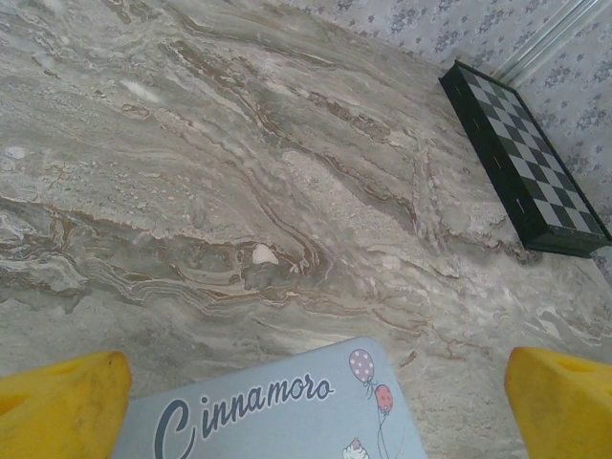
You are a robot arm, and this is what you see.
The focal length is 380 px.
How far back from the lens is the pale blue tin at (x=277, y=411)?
Roughly 164 mm.
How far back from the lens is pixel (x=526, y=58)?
Roughly 772 mm.
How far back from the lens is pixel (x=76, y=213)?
Roughly 241 mm.
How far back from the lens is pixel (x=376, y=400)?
Roughly 191 mm.
